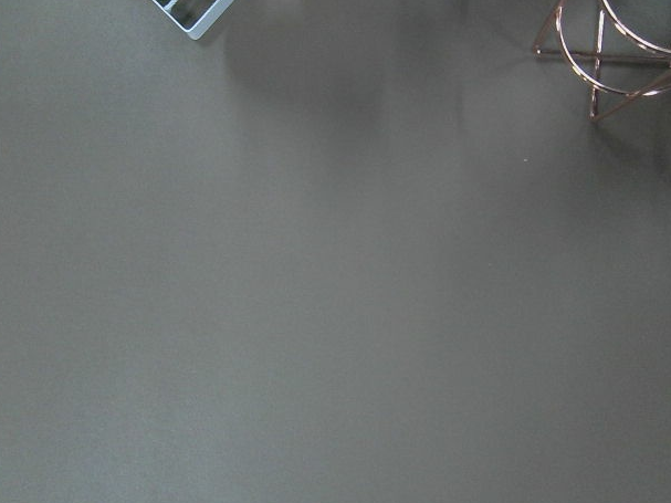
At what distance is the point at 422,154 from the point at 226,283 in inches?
6.57

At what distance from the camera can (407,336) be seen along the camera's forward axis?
35.4cm

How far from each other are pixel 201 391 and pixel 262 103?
0.21 m

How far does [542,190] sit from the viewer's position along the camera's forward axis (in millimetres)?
341

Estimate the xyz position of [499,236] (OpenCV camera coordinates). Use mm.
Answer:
(110, -10, 346)

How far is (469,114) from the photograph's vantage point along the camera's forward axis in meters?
0.35

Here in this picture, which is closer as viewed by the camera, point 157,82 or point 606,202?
point 606,202

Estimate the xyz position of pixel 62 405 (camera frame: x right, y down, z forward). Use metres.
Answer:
(-0.208, 0.117, 0.390)

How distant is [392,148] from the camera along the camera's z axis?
1.164ft

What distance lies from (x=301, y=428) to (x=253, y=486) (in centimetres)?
5.6

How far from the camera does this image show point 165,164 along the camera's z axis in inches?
14.88

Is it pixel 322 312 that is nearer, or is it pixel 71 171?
pixel 322 312

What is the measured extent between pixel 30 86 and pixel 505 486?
0.45 metres

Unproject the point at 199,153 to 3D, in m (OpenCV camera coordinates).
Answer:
(-0.099, -0.072, 0.374)

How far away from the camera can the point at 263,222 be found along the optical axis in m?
0.37

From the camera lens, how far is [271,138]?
0.37m

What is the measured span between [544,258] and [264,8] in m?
0.26

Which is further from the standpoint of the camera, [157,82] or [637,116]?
[157,82]

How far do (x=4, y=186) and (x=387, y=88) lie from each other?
30.0 cm

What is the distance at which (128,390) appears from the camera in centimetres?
38.2

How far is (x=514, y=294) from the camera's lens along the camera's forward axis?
1.130 ft
